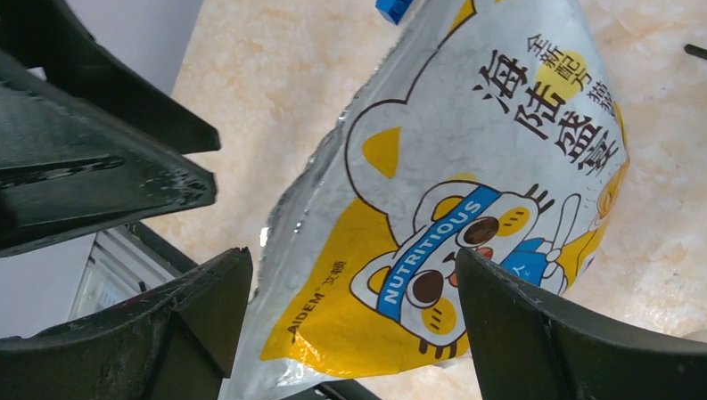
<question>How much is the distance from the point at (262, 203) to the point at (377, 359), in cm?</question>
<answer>They're about 34.9 cm apart.</answer>
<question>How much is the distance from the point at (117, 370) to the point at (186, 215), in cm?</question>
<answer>They're about 56.2 cm apart.</answer>
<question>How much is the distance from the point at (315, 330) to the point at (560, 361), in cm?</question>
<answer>They're about 16.2 cm apart.</answer>
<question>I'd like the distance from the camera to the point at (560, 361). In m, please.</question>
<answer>Roughly 0.072 m.</answer>
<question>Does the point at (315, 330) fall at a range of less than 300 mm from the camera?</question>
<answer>Yes</answer>
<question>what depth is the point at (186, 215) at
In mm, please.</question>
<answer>Roughly 589 mm from the viewpoint.</answer>
